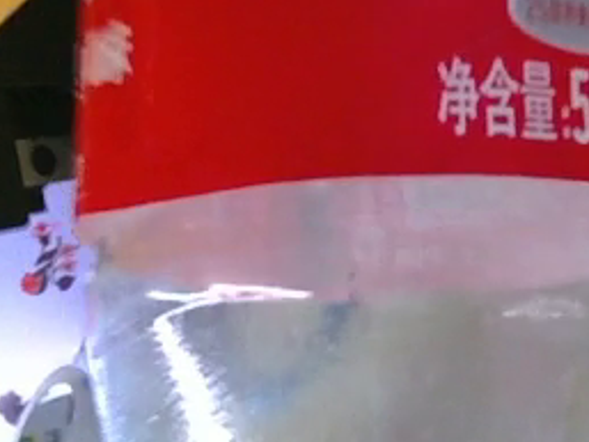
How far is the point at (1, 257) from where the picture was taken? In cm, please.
68.9
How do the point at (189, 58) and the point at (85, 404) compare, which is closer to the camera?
point at (189, 58)
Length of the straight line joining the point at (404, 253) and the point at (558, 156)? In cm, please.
1.3
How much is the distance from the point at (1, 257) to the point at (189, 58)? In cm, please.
65.7
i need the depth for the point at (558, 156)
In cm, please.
6.4
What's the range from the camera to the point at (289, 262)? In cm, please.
6.8
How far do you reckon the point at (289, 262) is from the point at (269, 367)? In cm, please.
0.8
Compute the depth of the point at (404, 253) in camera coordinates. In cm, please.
6.6
